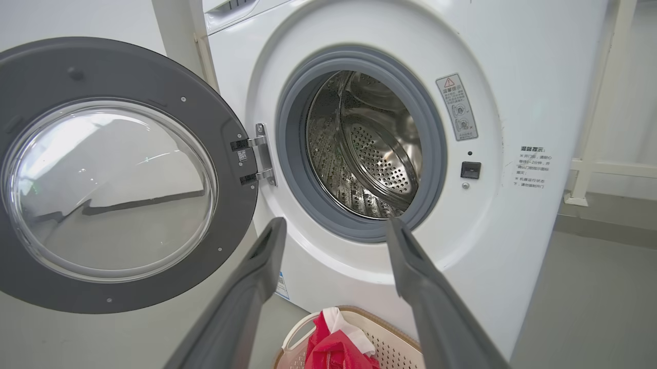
Operator: What is the distance between the camera and point (x=299, y=279) in inches?
Robot: around 24.8 inches
Operator: What is the depth value of point (x=101, y=252) in inches?
Robot: around 16.0 inches
Operator: Hey, which is nearer the camera, point (x=573, y=341) or point (x=277, y=60)?
Robot: point (x=277, y=60)
Operator: the camera and point (x=347, y=52) more than 30 inches apart? Return a boolean.
Robot: false
Operator: distance camera point (x=427, y=271)
Give it in inches.
Robot: around 3.0 inches
Operator: How much distance separates the camera from point (x=561, y=160) in inches?
Robot: around 9.6 inches
Operator: Please determine how far apart point (x=573, y=341) and point (x=101, y=252) are. Give it in inches.
Robot: around 38.2 inches
